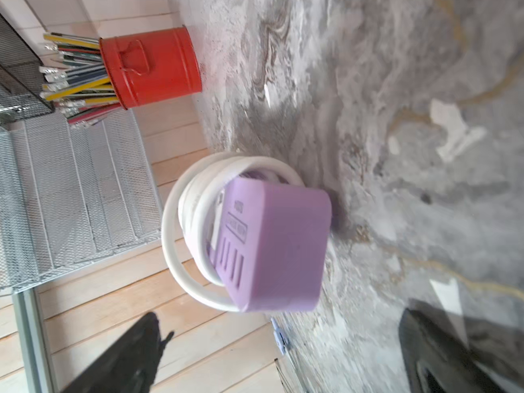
How far apart are the fingertips and the red pencil cup @ x=151, y=63 in millimetres? Tell me briefly.
Measured from the fingertips, the red pencil cup @ x=151, y=63 is 375 millimetres away.
